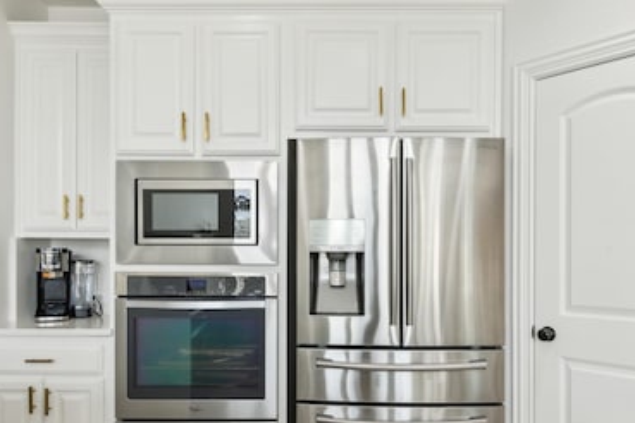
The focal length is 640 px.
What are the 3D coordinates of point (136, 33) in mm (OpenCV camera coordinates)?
(-839, -822, 3043)

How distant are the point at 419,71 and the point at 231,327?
146cm

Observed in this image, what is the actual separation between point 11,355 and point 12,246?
64 cm

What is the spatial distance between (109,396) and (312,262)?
3.83 ft

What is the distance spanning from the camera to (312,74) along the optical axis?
301 centimetres

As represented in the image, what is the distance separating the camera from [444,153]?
273 cm

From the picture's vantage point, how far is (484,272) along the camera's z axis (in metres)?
2.70

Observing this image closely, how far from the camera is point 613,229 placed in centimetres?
252

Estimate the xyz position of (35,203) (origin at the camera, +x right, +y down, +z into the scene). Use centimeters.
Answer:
(-149, -4, 340)

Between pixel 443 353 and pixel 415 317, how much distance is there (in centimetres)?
20

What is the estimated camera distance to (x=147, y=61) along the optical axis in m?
3.04

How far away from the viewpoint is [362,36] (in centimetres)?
301

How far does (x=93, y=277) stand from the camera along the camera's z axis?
12.0 ft

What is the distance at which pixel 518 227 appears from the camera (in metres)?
2.83

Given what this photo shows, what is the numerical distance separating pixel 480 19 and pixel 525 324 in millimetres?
1394

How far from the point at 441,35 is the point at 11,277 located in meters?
2.49

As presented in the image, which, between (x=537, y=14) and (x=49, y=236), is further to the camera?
(x=49, y=236)

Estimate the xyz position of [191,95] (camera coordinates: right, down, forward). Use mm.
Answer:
(-584, -536, 3029)

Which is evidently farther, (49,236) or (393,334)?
(49,236)

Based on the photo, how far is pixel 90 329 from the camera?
299cm
